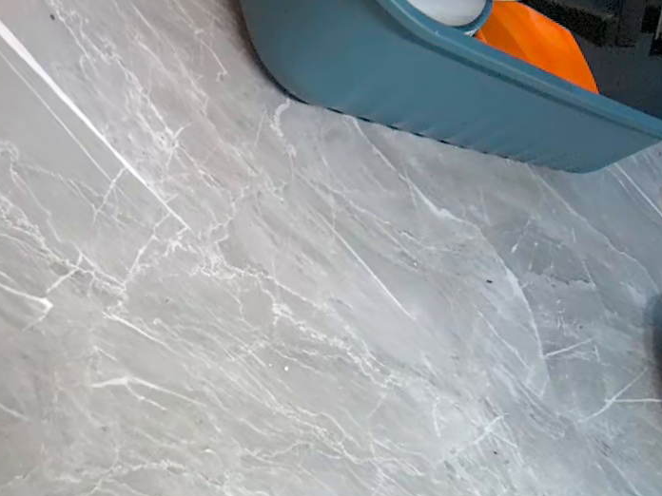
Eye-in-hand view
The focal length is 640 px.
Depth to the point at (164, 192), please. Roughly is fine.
About 24 centimeters
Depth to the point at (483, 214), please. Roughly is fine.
About 42 centimeters
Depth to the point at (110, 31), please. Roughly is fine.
About 26 centimeters
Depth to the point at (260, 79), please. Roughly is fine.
About 32 centimeters
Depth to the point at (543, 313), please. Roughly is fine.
About 42 centimeters
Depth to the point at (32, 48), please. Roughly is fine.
About 23 centimeters
